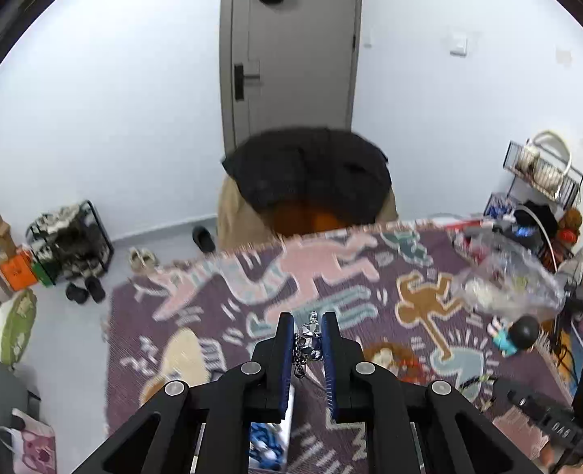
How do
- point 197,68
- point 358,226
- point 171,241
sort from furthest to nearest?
point 171,241, point 197,68, point 358,226

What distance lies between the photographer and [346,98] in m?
1.522

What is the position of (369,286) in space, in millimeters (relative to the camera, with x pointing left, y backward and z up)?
(-142, -436, -91)

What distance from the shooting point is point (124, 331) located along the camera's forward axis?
340 millimetres

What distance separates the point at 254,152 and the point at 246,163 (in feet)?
0.139

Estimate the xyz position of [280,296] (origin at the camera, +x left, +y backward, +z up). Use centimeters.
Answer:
(2.0, -42.2, -10.2)

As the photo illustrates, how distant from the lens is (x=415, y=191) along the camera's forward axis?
3.881 feet

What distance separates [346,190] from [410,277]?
0.311 meters

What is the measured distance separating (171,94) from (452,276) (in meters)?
1.569

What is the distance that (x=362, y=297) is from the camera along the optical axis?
416 millimetres

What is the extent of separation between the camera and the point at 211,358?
0.325 metres

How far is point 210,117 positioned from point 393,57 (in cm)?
111.0

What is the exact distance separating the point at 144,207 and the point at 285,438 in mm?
1716

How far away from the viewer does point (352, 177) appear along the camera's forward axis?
66.8 cm

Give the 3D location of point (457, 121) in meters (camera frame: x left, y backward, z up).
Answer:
(-0.688, -0.804, 0.507)

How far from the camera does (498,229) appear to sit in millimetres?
426

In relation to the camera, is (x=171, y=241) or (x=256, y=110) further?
(x=171, y=241)

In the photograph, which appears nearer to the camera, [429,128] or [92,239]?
[429,128]

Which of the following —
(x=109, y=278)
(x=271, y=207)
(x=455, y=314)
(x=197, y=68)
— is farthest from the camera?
(x=109, y=278)

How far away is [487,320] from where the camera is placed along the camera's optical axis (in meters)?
0.354

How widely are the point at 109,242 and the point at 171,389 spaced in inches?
78.29

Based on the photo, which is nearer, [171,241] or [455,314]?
[455,314]

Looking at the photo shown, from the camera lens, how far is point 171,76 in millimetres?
1100
